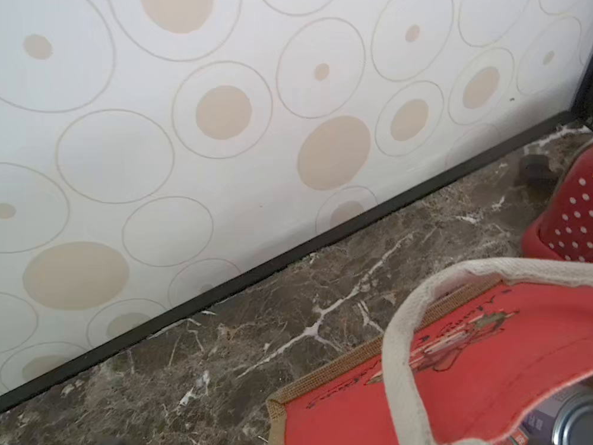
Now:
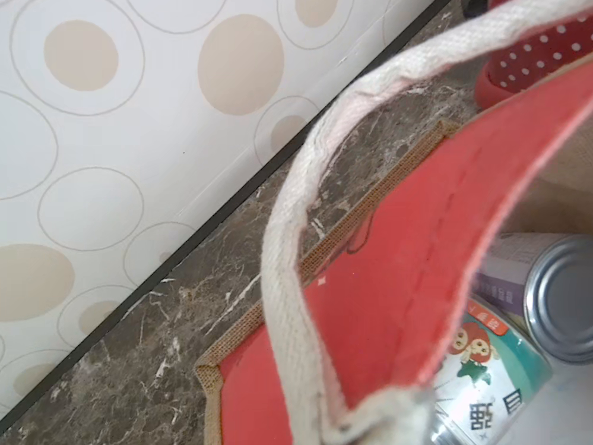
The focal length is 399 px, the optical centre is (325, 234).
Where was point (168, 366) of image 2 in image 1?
[194, 396]
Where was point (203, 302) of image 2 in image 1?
[241, 345]
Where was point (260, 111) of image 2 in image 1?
[332, 191]
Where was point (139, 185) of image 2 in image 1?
[215, 222]
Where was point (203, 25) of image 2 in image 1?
[321, 116]
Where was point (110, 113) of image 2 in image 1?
[222, 160]
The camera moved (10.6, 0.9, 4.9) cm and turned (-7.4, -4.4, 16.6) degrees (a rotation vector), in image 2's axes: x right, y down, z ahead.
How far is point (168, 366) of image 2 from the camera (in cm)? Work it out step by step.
Match in image 1: (194, 396)
Lens distortion: small, but non-square pixels can throw off triangulation
Depth by eye ≈ 44.1 cm
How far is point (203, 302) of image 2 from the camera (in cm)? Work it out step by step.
Match in image 1: (241, 345)
Lens distortion: small, but non-square pixels can throw off triangulation
Depth by eye ≈ 45.7 cm
